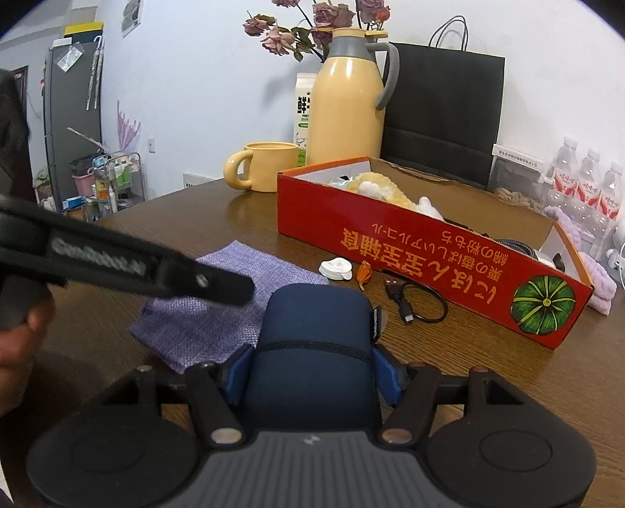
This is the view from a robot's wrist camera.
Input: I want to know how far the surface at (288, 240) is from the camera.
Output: 31.7 cm.
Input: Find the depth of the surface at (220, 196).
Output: 44.4 cm.
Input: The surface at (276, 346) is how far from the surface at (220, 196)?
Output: 38.4 cm.
